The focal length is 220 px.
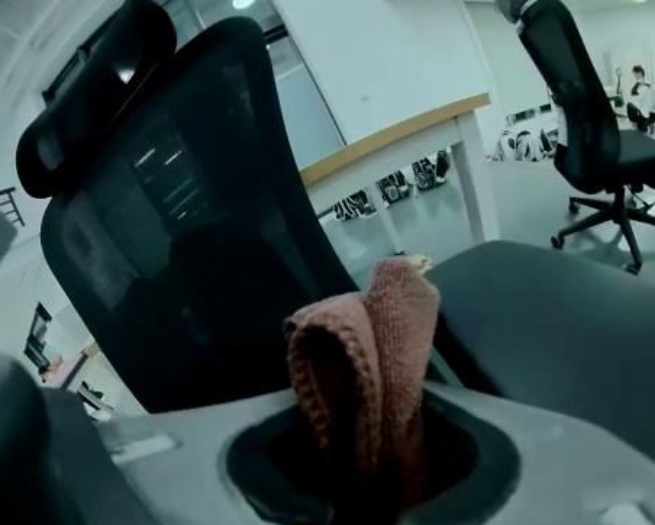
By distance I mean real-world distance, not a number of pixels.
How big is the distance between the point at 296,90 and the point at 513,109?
3008mm

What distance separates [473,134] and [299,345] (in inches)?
18.39

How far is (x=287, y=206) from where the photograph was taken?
0.842ft

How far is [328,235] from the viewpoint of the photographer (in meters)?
2.497

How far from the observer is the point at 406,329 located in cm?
8.3

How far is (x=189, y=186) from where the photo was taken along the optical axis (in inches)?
9.88

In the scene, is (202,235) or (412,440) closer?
(412,440)

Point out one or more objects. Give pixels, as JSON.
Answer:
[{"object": "folded reddish cloth", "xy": [368, 329]}]

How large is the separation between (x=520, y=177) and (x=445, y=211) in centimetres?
98.3

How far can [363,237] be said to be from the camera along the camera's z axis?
198.4 centimetres

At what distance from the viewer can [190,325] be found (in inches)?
11.34

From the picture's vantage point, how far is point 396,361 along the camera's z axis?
0.081m

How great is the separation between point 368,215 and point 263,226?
224.8 cm

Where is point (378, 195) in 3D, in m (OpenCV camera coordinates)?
(0.298, -0.410, 1.266)

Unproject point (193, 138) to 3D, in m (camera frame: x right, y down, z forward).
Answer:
(-0.167, -0.147, 0.239)

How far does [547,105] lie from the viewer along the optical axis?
6.510 ft

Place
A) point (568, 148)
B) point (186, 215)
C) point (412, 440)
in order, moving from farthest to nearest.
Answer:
1. point (568, 148)
2. point (186, 215)
3. point (412, 440)

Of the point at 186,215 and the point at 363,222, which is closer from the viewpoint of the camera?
the point at 186,215
